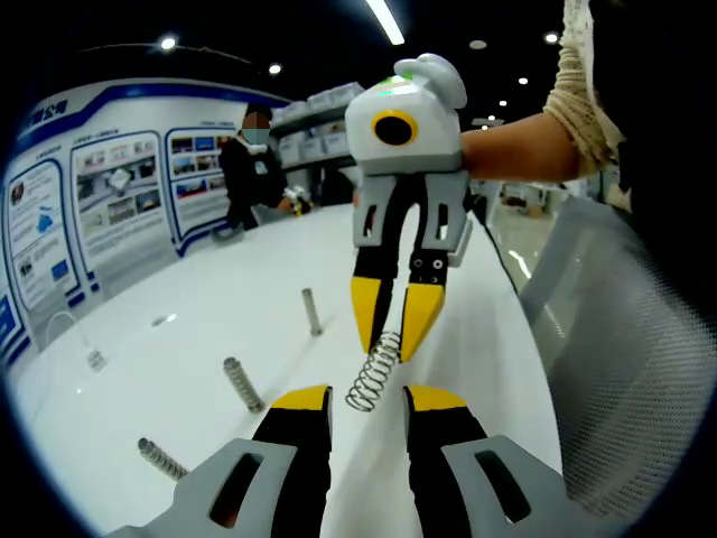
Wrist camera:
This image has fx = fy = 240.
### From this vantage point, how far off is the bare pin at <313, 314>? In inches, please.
10.5 in.

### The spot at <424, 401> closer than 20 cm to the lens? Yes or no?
Yes.

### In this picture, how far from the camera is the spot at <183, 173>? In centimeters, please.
163.5 cm.

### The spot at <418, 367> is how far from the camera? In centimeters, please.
20.9 cm.

